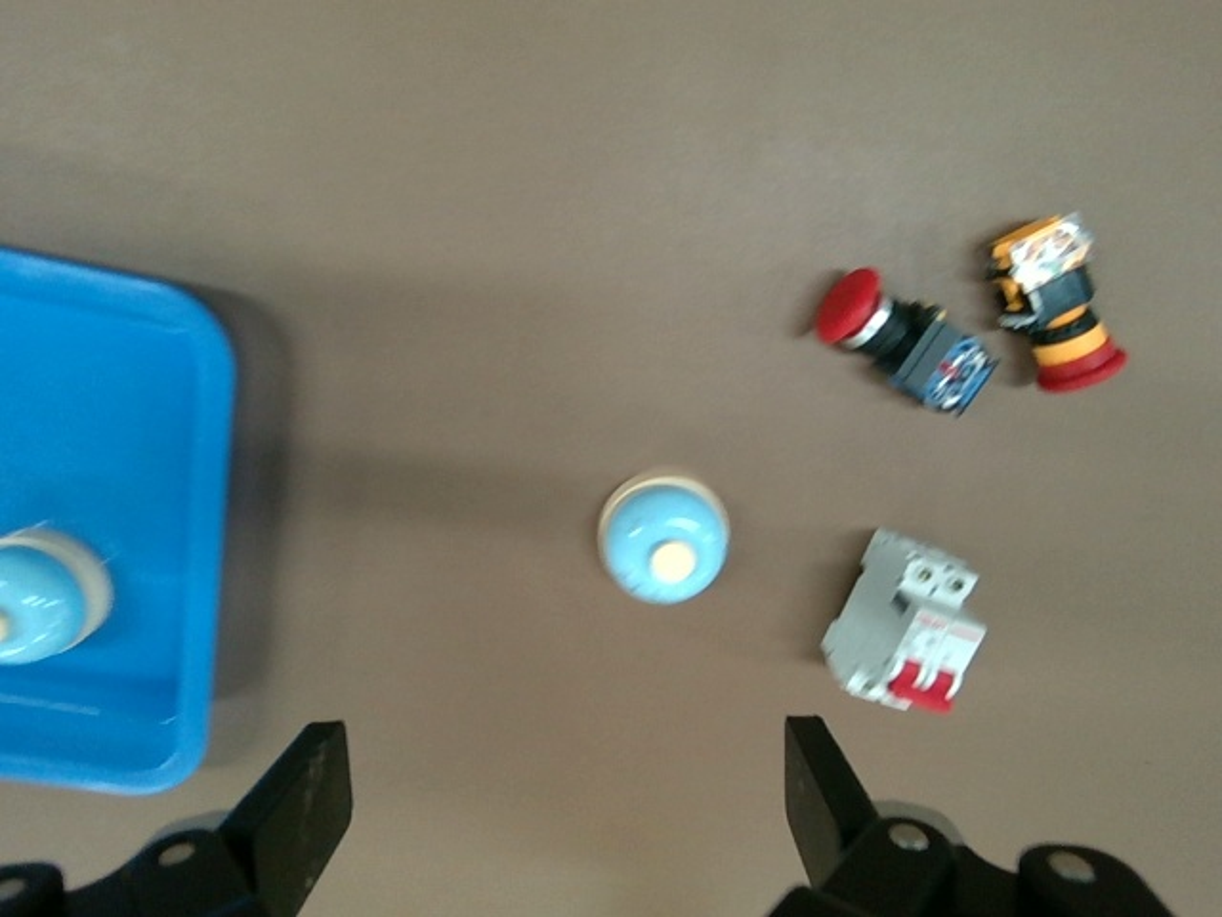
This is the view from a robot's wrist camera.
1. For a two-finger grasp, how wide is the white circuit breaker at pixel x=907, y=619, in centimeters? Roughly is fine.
I'd say 7 cm.
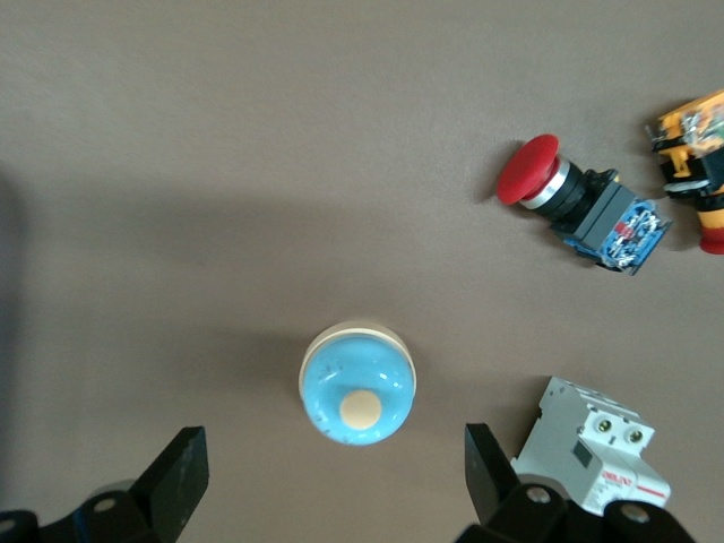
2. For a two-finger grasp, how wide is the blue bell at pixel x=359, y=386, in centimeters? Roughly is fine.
I'd say 6 cm.
